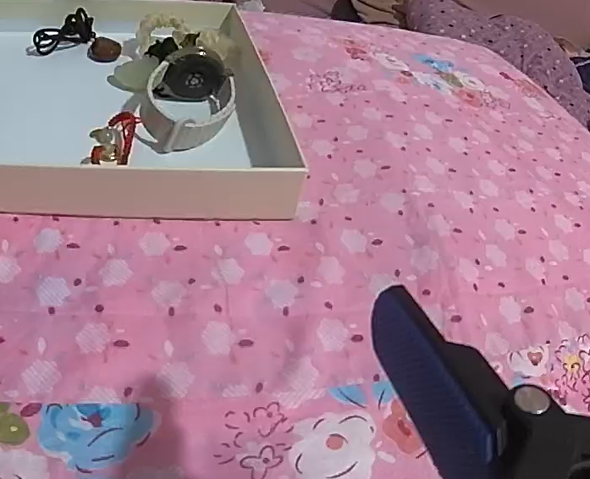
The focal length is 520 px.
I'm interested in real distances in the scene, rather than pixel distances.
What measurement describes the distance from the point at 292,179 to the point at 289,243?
0.108 feet

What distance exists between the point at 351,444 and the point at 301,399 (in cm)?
2.9

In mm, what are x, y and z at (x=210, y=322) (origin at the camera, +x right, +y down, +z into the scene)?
(-36, 36, 226)

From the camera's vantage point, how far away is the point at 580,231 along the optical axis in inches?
12.74

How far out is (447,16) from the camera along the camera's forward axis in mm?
1054

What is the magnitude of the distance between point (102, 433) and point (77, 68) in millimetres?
286

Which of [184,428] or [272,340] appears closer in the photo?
[184,428]

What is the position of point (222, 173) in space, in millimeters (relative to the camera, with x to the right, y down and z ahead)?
(-36, -32, 253)

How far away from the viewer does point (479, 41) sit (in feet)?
3.422

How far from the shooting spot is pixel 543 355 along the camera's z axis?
0.807 ft

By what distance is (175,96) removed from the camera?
315 mm

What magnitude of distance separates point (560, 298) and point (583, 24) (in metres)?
1.754

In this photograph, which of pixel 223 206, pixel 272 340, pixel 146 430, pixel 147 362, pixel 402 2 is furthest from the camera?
pixel 402 2

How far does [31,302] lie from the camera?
8.18 inches

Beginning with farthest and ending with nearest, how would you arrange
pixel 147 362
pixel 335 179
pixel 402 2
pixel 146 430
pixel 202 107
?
pixel 402 2, pixel 202 107, pixel 335 179, pixel 147 362, pixel 146 430

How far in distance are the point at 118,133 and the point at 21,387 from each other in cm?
17.4

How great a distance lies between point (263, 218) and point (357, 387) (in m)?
0.108

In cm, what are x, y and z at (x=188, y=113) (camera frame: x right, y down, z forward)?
(-7.1, -8.5, 34.1)

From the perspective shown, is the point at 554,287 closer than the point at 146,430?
No

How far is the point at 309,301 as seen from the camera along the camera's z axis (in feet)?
0.811

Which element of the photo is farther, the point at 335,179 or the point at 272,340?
the point at 335,179

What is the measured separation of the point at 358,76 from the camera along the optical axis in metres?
0.409

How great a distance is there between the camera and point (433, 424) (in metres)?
0.093
